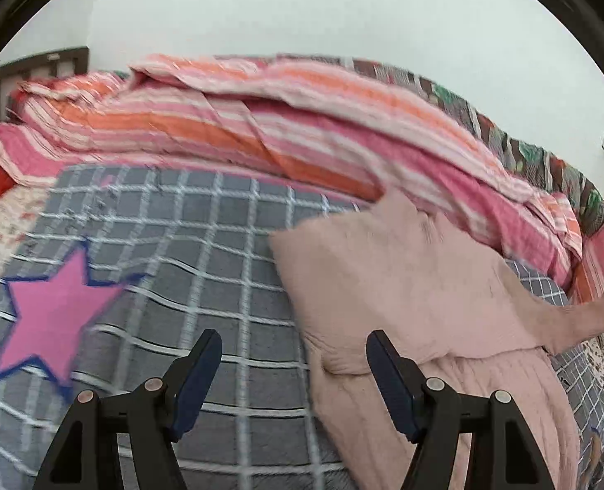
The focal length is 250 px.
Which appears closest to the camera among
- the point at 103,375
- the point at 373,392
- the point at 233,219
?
the point at 103,375

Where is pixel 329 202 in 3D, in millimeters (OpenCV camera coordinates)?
(33, -51, 301)

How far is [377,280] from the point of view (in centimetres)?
23.4

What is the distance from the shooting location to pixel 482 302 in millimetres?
254

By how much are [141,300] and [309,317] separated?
5.19 inches

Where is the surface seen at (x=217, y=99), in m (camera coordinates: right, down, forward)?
(-0.123, -0.222, 0.321)

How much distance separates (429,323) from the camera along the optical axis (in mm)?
205

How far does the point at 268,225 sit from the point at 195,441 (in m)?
0.217

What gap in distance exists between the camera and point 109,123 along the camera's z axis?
12.48 inches

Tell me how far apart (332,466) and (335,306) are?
125mm

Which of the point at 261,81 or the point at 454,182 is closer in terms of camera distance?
the point at 261,81

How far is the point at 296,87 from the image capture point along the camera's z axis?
31.0 centimetres

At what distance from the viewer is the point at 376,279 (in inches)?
9.26

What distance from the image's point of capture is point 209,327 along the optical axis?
0.563 ft

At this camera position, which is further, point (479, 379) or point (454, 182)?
point (454, 182)

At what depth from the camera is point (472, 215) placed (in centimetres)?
36.0

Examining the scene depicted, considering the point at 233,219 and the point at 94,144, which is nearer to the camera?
the point at 233,219

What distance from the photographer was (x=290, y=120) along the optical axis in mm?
330

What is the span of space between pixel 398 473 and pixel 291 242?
0.713 feet

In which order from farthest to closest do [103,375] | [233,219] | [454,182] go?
[454,182] → [233,219] → [103,375]

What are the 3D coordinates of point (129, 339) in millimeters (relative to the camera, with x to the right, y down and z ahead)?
(-120, 63, 138)

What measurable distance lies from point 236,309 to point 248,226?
0.104 metres

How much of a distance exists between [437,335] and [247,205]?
9.23 inches
